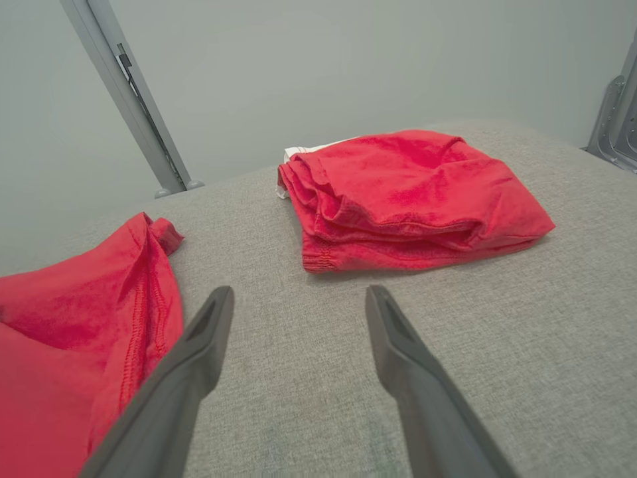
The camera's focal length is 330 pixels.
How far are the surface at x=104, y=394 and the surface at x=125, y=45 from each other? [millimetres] 602 mm
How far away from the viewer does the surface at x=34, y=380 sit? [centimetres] 15.9 cm
